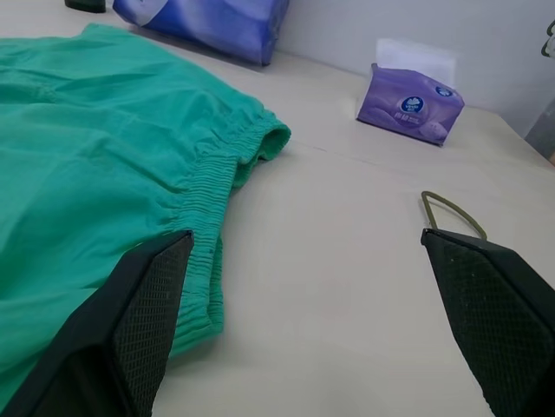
Prompt: What would you say the width of the small purple tissue box is?
Response: 8.2 cm

Prompt: Need to know how long the small purple tissue box is before moving on.
Response: 12.2 cm

Prompt: Is the fabric at (127, 145) nearer to the camera than the small purple tissue box, or the other way round?
Response: the fabric

